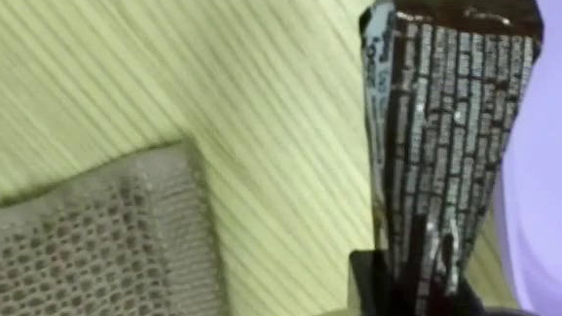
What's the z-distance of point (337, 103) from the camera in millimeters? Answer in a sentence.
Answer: The picture puts point (337, 103) at a depth of 230 millimetres.
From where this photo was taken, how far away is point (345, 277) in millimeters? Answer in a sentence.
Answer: The picture puts point (345, 277) at a depth of 247 millimetres.
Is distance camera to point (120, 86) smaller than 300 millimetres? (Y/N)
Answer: Y
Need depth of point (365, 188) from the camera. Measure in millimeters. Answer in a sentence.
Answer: The range from the camera to point (365, 188) is 241 millimetres.
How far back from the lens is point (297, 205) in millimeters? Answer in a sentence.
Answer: Point (297, 205) is at a depth of 236 millimetres.
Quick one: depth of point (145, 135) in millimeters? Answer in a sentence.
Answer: The estimated depth of point (145, 135) from the camera is 218 millimetres.
